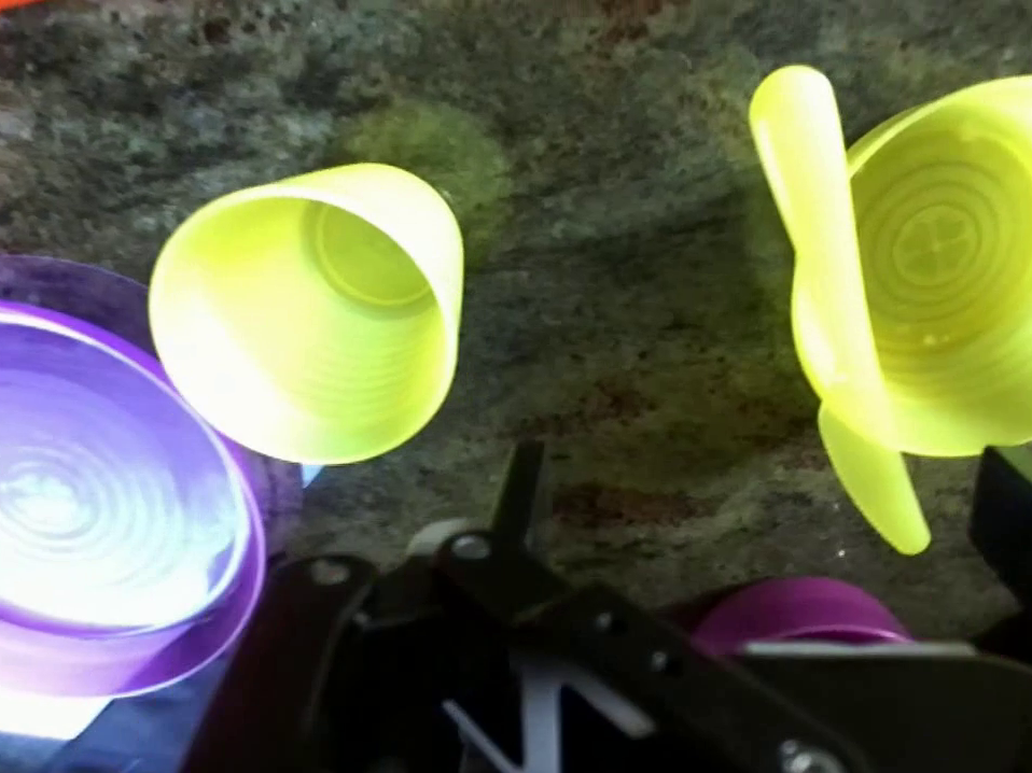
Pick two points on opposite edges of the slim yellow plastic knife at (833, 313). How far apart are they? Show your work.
Real size ~ 2.2 cm
Endpoints: (793, 322), (867, 306)
Size in the image = sqrt((867 - 793)**2 + (322 - 306)**2) = 76 px
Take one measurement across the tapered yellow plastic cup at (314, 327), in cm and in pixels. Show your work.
Real size ~ 7.8 cm
Endpoints: (285, 179), (342, 464)
Size in the image = sqrt((342 - 285)**2 + (464 - 179)**2) = 291 px
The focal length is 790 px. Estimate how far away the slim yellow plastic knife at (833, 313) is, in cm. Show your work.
Distance from the camera = focal length * real size / size in the image = 790 * 2.2 / 76 = 22.9 cm
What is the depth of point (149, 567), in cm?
33.8
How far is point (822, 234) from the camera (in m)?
0.223
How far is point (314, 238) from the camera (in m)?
0.276
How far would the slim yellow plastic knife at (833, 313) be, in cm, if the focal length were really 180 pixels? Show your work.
Distance from the camera = focal length * real size / size in the image = 180 * 2.2 / 76 = 5.2 cm
